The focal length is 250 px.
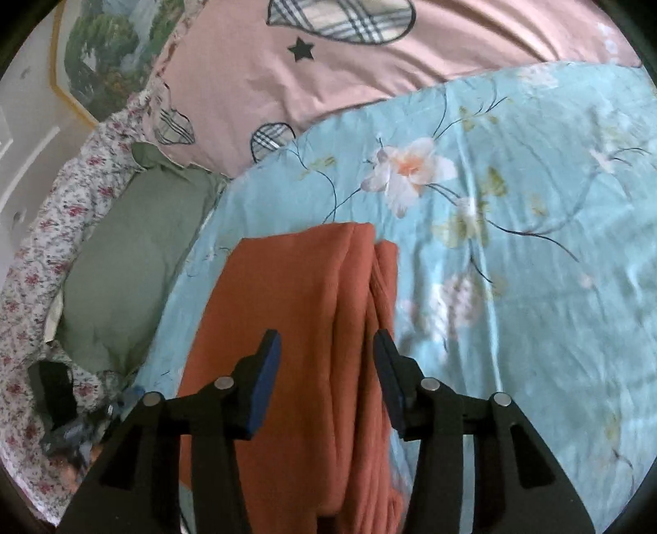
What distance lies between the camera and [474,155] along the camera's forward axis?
0.663 feet

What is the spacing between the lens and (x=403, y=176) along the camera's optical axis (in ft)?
0.823

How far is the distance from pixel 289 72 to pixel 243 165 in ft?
0.934

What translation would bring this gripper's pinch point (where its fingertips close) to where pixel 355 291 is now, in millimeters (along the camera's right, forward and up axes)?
(19, 38, 23)

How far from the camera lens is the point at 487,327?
14.7 cm

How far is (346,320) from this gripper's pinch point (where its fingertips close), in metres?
0.032

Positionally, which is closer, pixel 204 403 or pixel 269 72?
pixel 204 403

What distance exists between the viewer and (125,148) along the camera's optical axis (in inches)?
19.66

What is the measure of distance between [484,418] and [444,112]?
320 millimetres

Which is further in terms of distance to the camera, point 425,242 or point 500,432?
point 425,242

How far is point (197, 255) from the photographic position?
20.61 inches

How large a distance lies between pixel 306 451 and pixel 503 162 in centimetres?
27.5

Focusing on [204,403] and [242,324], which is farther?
[242,324]

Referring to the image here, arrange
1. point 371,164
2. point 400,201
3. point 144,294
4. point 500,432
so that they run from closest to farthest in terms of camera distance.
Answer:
point 500,432, point 400,201, point 371,164, point 144,294

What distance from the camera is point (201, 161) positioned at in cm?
57.7

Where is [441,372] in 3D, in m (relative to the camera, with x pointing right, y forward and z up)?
(0.081, 0.154, -0.070)

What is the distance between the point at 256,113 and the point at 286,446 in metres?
0.505

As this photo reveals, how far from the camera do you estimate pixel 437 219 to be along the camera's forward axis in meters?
0.210

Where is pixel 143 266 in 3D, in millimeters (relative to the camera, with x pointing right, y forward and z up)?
(-422, 483, 12)

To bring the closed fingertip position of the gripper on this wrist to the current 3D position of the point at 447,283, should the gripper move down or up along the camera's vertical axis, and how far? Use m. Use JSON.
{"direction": "up", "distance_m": 0.027}

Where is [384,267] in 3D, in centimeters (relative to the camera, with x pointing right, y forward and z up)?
(4.5, 19.0, 0.3)

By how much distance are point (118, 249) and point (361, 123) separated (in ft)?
1.918

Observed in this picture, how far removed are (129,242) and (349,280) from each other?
57.4 centimetres

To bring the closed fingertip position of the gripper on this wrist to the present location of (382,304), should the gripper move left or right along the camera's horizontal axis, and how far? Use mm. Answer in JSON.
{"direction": "right", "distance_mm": 37}

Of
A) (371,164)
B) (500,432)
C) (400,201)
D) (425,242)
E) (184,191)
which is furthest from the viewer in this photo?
(184,191)

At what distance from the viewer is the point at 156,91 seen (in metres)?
0.416

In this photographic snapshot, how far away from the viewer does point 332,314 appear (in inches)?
6.46
